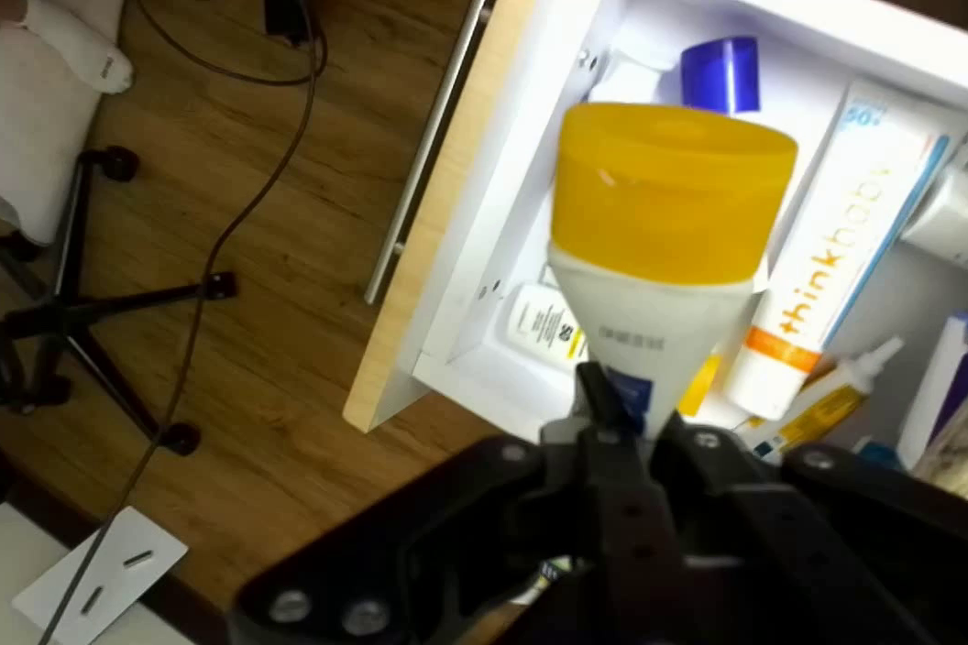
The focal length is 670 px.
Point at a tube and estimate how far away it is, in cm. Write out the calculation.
Pixel: (892, 143)
Opposite edges: (724, 392), (915, 98)
Span in pixels = √((915 - 724)² + (392 - 98)²) = 351 px
Actual span ≈ 16.1 cm
Depth = focal length × actual span / span in pixels = 670 × 16.1 / 351 = 30.7 cm
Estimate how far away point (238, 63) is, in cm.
136.5
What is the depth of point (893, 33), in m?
0.270
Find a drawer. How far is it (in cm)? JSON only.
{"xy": [830, 42], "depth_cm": 28.8}
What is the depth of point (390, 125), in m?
1.271
